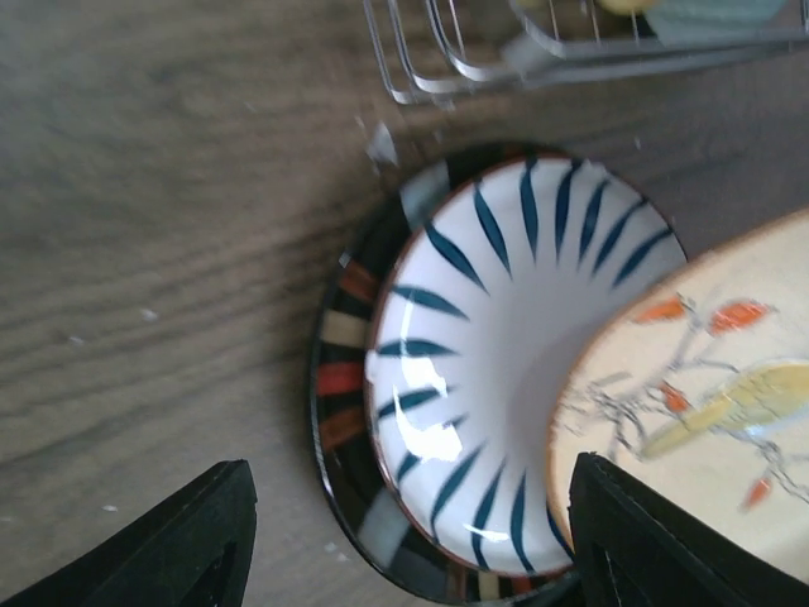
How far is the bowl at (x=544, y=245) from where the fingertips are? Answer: Around 17.6 cm.
